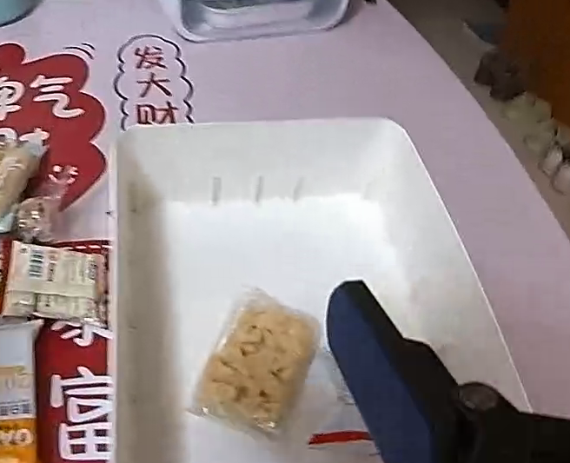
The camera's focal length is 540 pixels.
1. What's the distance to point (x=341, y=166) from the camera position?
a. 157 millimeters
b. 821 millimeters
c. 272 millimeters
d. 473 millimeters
d. 473 millimeters
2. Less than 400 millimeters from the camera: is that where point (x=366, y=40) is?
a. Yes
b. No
b. No
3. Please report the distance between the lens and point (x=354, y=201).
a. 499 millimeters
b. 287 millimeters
a. 499 millimeters
